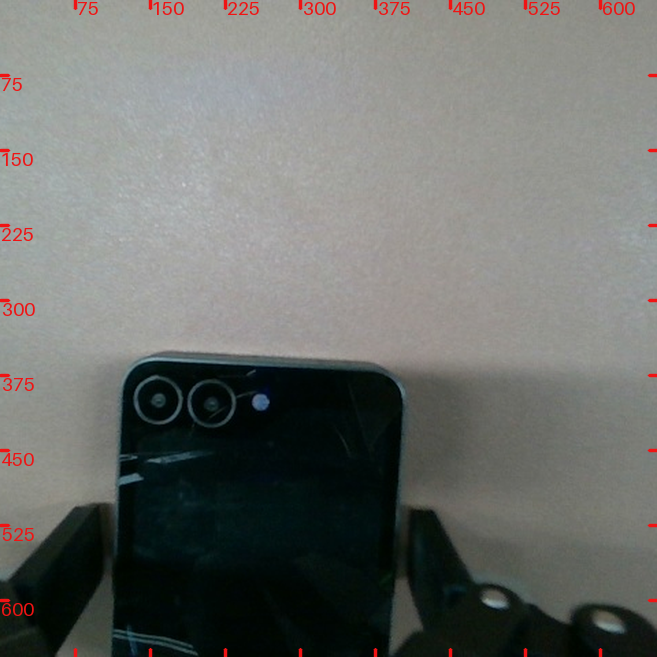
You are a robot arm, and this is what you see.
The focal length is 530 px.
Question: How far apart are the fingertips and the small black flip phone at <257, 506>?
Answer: 3.5cm

